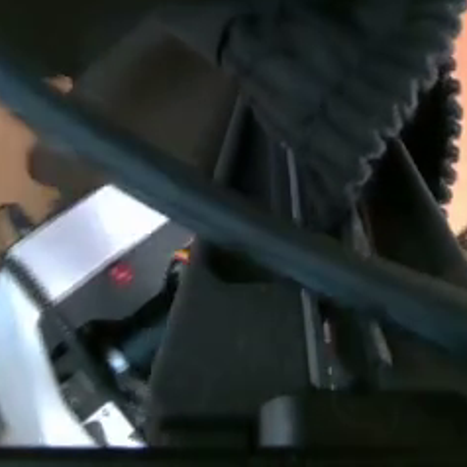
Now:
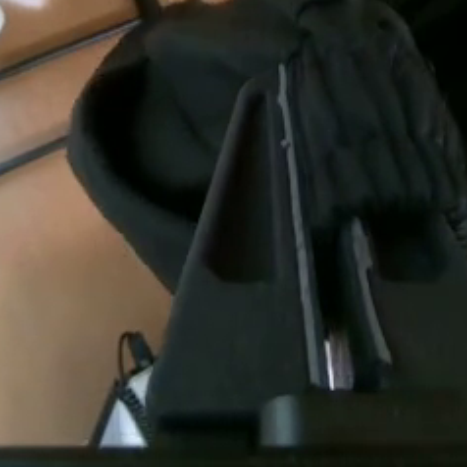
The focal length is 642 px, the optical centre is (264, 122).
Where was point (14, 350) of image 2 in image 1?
out of view
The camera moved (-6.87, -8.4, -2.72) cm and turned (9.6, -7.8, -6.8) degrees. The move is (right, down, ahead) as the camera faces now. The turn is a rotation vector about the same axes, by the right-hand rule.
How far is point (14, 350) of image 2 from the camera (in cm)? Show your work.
Match in image 1: out of view, so can't triangulate
Depth ≈ 111.3 cm
